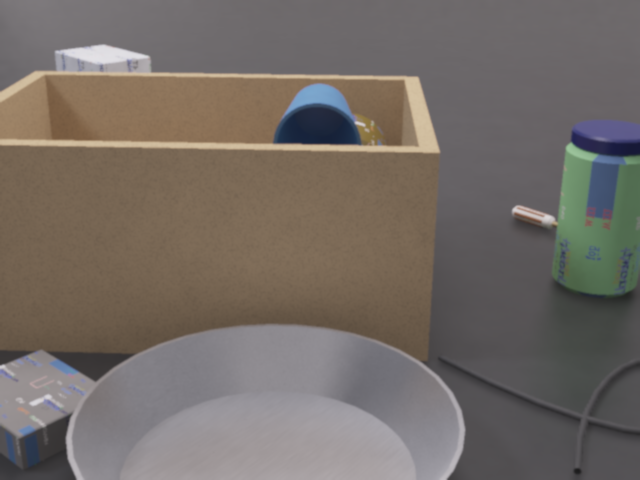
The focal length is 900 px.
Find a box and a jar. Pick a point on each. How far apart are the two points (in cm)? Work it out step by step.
Box: pixel (37, 406), depth ≈ 59.3 cm
Jar: pixel (600, 210), depth ≈ 77.5 cm
Difference in the image plane ≈ 45.1 cm
Depth difference = 77.5 - 59.3 = 18.2 cm
Total distance = √(difference in the image plane² + depth difference²) = √(45.1² + 18.2²) = 48.6 cm
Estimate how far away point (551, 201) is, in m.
1.050
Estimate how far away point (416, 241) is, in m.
0.665
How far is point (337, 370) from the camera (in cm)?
64.6
